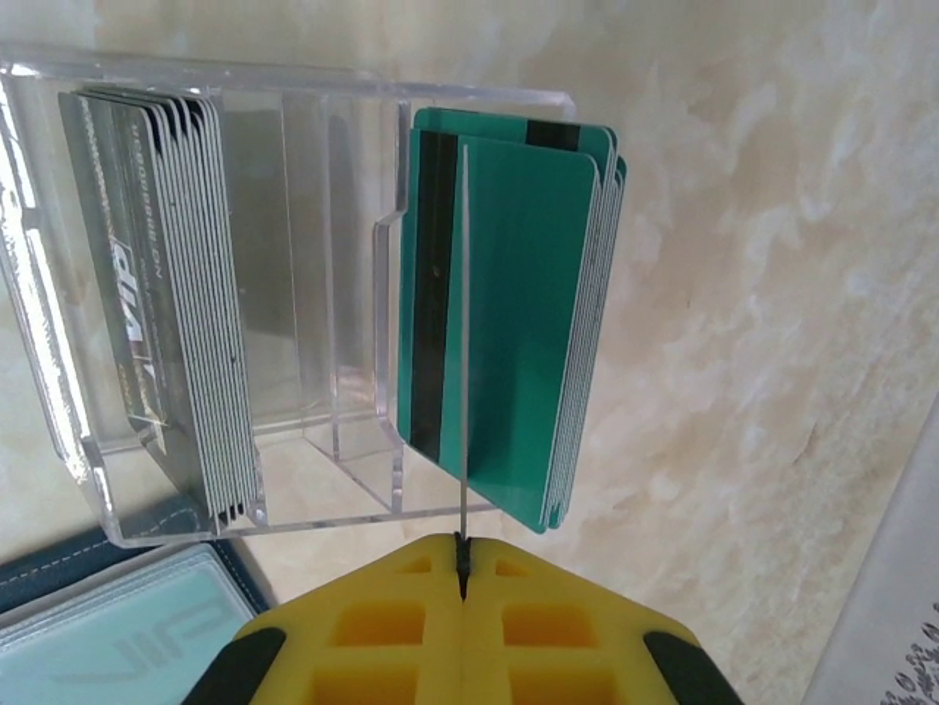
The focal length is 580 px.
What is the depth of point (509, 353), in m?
0.13
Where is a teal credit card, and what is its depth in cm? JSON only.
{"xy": [539, 216], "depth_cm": 11.2}
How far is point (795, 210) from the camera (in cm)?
24.3
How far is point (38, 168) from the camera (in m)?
0.14
